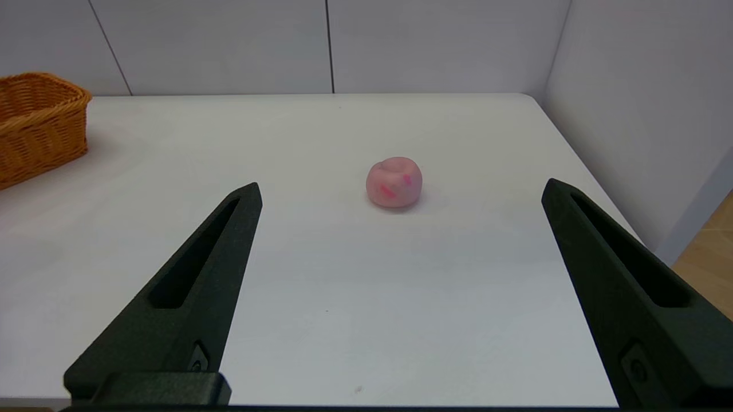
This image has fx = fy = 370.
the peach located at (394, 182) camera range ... 39.1 cm
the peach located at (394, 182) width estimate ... 6.1 cm
